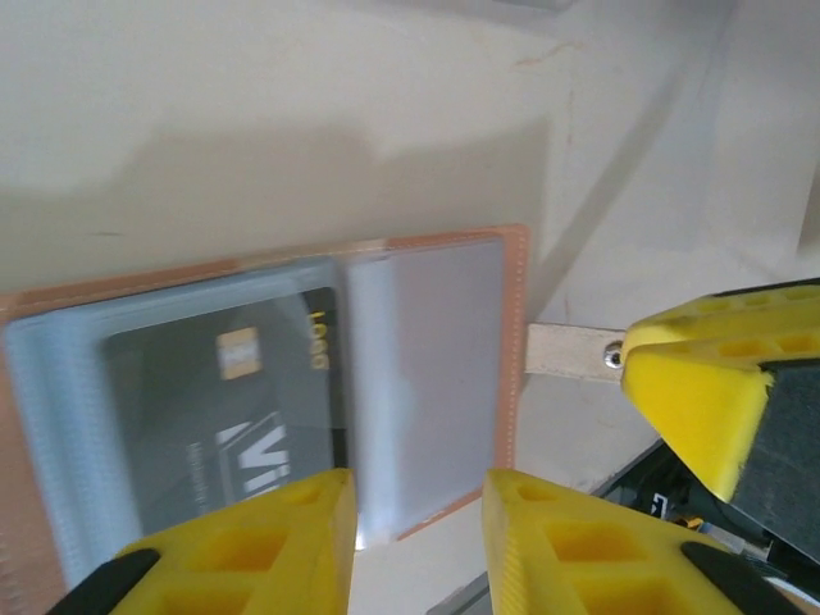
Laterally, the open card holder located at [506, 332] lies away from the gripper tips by 1.3 inches to the right.
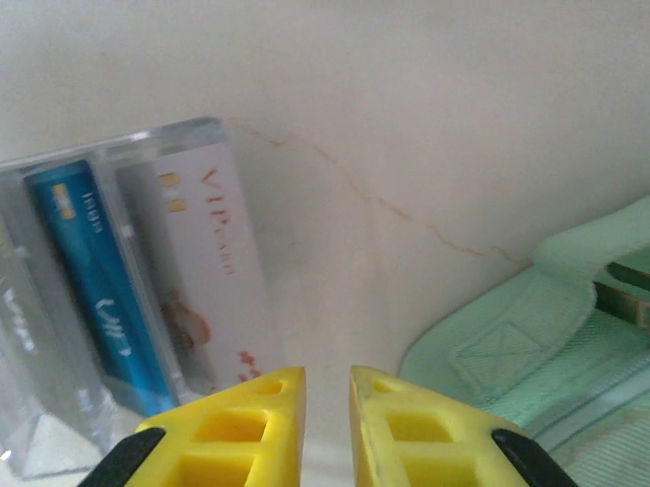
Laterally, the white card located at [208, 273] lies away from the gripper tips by 1.4 inches to the left.
